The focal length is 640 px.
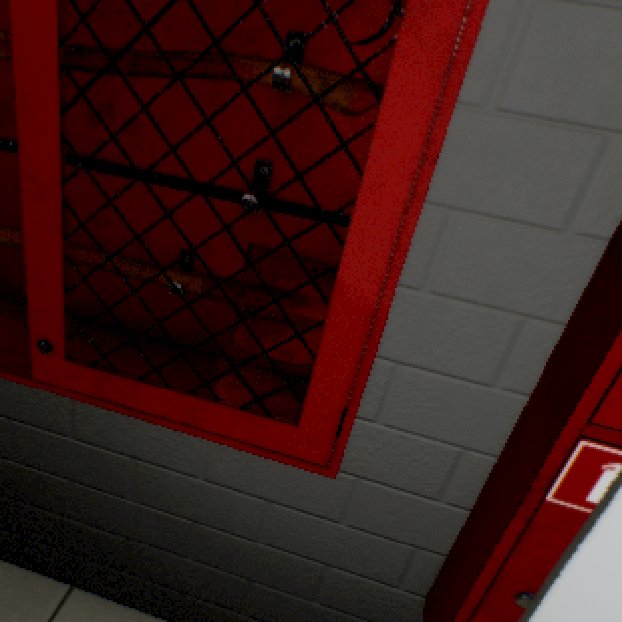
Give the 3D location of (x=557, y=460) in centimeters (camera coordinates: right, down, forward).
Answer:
(40, 26, 112)

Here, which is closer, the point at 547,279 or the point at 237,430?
the point at 237,430

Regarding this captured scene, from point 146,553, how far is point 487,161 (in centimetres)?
141

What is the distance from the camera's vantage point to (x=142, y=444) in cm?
166

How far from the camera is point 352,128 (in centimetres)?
125

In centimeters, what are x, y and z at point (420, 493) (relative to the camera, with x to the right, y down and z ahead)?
(26, 45, 155)

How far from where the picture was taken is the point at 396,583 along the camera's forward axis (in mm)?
1685

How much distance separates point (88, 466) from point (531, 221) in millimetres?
1275

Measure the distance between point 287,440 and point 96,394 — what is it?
0.40 m

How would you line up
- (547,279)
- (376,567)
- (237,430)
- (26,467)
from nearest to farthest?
(237,430) < (547,279) < (376,567) < (26,467)

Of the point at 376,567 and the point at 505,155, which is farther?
the point at 376,567

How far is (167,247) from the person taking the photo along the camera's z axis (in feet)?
4.60

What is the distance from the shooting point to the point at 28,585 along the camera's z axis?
6.38 ft

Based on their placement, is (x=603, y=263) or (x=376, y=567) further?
(x=376, y=567)

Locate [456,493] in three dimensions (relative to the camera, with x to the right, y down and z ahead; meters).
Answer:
(0.34, 0.44, 1.53)

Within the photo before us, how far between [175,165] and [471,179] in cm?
56

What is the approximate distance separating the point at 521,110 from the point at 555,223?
0.20 m

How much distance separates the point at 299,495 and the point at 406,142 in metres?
0.99

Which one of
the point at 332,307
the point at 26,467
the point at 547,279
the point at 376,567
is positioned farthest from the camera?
the point at 26,467

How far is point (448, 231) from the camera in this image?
4.27ft

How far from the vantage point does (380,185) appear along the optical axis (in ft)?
3.23

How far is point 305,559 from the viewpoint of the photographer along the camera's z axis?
172cm

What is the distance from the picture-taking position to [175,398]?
3.93 feet
